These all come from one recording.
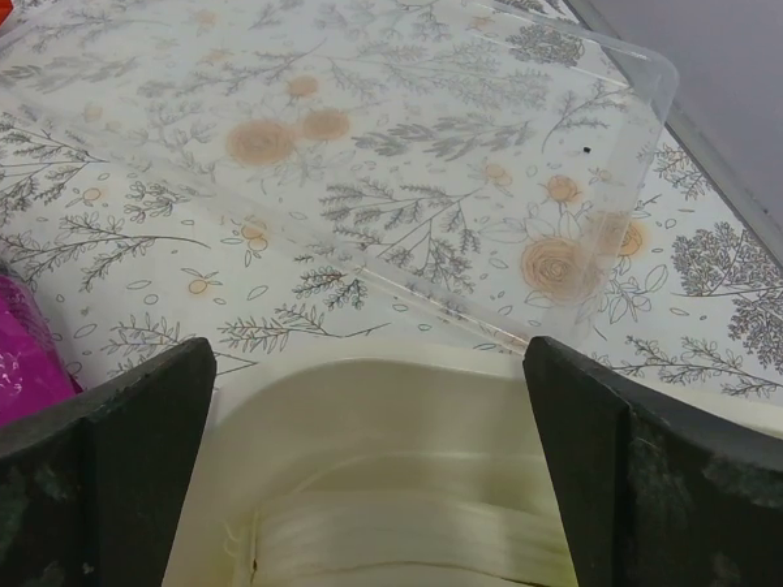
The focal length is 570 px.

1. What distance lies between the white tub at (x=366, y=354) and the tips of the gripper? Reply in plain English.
The gap from the gripper tips to the white tub at (x=366, y=354) is around 0.6 inches.
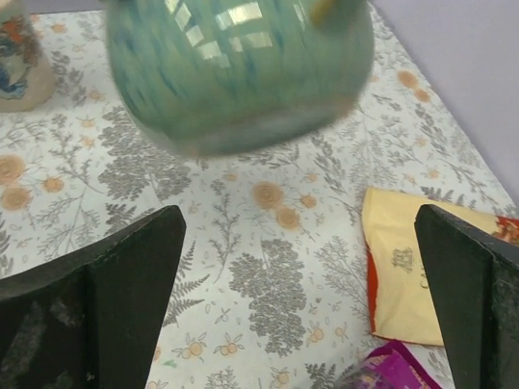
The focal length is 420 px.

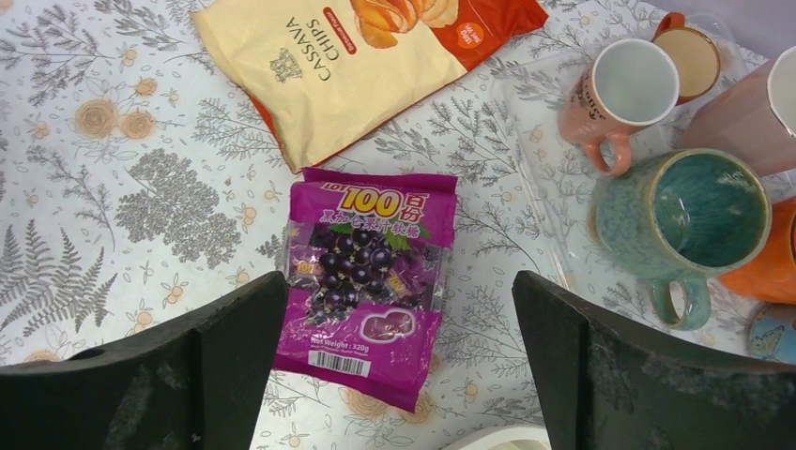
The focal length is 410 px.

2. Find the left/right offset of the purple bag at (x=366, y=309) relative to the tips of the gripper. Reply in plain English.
The lateral offset of the purple bag at (x=366, y=309) from the gripper fingertips is 1.0 inches left.
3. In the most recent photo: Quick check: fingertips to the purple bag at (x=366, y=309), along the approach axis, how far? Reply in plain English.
Depth-wise, along the approach, the purple bag at (x=366, y=309) lies in front of the fingers by 2.4 inches.
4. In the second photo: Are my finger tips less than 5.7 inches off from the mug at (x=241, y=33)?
Yep.
